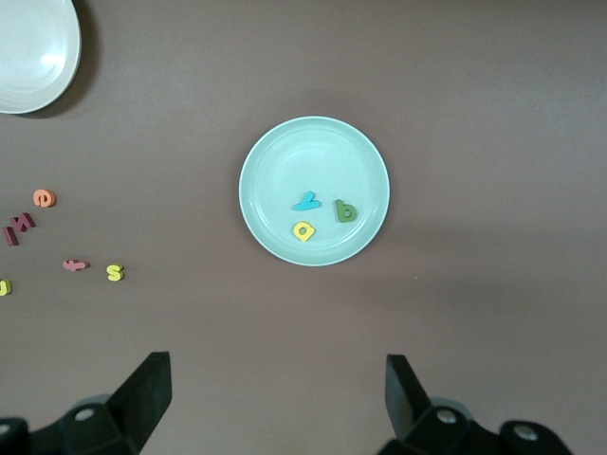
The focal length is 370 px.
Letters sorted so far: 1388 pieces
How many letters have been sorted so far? 1388 pieces
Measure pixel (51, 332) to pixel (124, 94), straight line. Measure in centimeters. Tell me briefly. 38.7 cm or so.
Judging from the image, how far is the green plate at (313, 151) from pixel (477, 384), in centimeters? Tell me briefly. Around 43.7 cm.
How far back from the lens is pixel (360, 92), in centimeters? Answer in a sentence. That's 48.0 cm.
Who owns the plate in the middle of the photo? The photo doesn't show who owns the plate, so I can't tell.
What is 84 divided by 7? 12
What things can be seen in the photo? Two plates, colourful small letters, black gripper fingers
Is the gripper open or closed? The gripper is open, with a wide gap between its two fingers.
